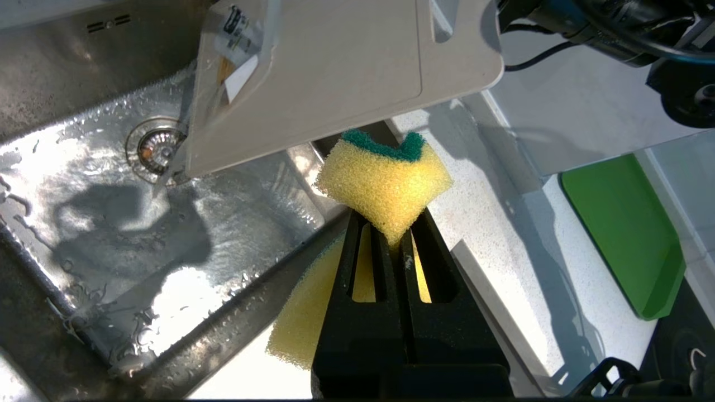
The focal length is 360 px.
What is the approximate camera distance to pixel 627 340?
28.46 inches

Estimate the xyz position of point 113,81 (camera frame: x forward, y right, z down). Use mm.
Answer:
(513, -353, -181)

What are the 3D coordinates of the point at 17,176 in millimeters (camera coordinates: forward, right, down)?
(485, -465, -42)

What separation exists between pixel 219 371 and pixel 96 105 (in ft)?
1.461

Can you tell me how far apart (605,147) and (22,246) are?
2.725ft

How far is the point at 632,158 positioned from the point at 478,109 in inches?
19.98

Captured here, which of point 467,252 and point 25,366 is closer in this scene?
point 25,366

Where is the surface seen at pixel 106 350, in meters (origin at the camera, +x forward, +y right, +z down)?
(0.496, -0.350, 0.199)

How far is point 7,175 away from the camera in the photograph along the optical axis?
480mm

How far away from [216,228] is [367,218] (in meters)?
0.540

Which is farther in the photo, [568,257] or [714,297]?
[714,297]

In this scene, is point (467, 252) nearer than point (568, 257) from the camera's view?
Yes

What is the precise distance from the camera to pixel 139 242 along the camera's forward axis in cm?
54.0

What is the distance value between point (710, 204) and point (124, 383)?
1211 mm

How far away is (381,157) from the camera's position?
11.3 cm

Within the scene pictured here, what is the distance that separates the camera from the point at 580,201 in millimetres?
738

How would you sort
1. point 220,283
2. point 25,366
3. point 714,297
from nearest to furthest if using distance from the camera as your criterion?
point 25,366
point 220,283
point 714,297

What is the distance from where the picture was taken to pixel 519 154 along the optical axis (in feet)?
2.027

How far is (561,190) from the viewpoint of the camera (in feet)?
2.402

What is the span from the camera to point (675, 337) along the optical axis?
801mm

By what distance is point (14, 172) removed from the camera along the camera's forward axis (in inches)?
19.08

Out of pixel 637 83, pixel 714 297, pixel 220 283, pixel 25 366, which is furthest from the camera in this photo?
pixel 714 297

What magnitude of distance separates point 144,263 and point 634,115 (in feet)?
2.401
